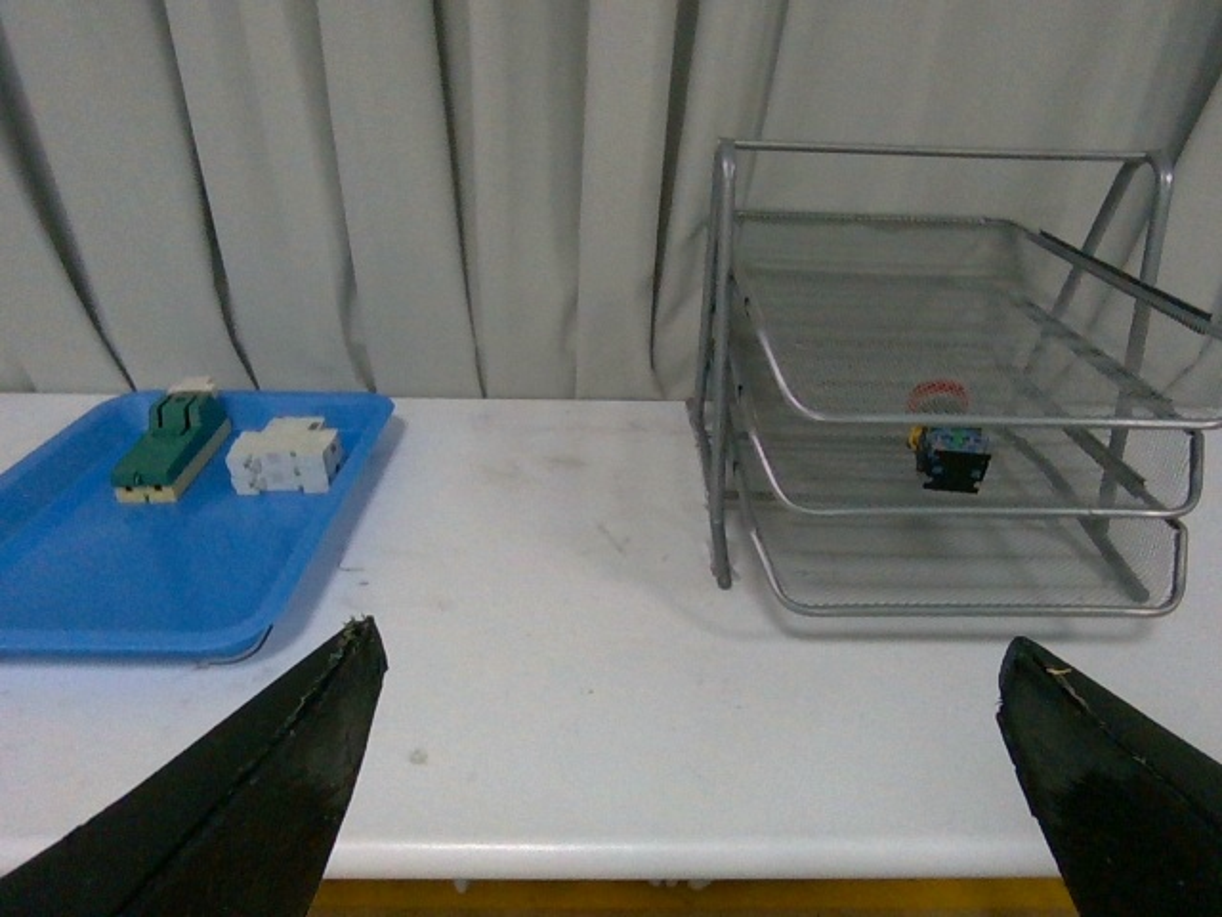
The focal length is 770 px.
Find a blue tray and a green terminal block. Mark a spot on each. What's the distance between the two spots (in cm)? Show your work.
Blue tray: pixel (218, 553), depth ≈ 53.4 cm
Green terminal block: pixel (188, 421), depth ≈ 61.7 cm
Gap in the image plane ≈ 12.0 cm
Depth gap = 61.7 - 53.4 = 8.3 cm
Total distance = √(gap in the image plane² + depth gap²) = √(12.0² + 8.3²) = 14.6 cm
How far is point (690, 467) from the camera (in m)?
0.644
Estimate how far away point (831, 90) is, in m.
0.586
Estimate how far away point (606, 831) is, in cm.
35.8
